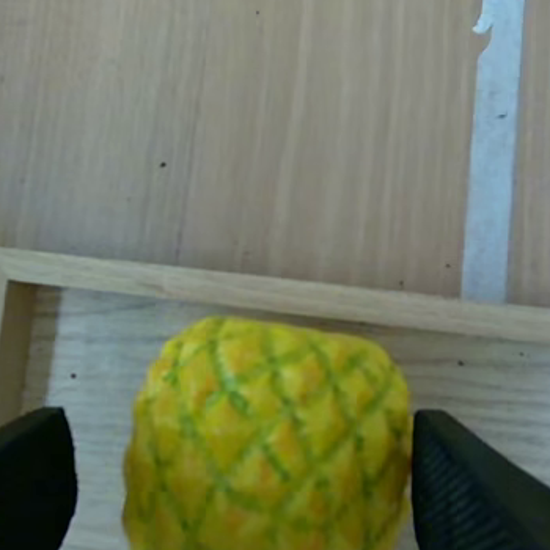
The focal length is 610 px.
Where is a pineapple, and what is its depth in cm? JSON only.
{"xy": [269, 453], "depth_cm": 10.4}
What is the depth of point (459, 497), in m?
0.090
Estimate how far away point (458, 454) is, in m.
0.094
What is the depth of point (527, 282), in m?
0.165
